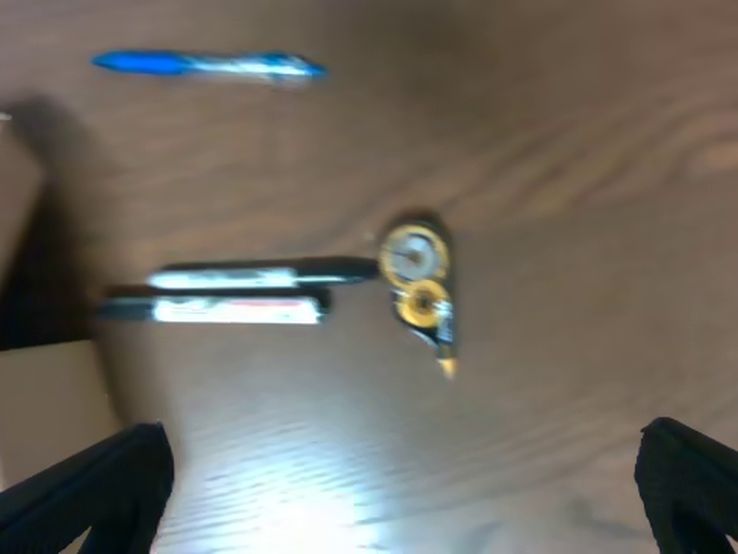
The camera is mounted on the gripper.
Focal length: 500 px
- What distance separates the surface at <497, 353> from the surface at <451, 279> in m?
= 0.055
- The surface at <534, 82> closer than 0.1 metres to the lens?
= no
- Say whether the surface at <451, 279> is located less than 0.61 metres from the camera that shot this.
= yes
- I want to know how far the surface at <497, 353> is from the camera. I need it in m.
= 0.311
